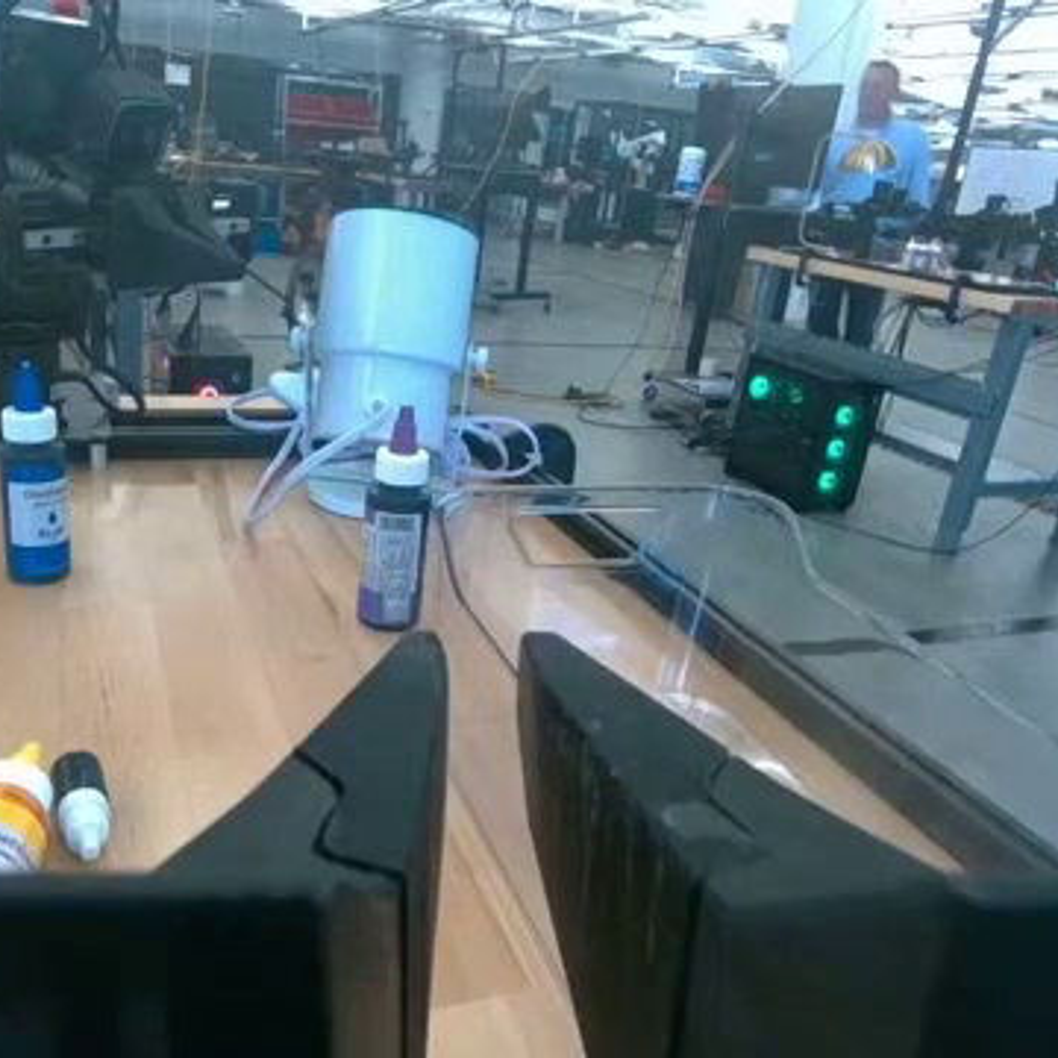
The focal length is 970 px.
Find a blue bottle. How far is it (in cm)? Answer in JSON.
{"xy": [30, 480], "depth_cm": 50.4}
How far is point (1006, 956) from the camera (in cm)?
3.7
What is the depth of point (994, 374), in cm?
308.9
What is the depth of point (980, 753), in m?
2.070
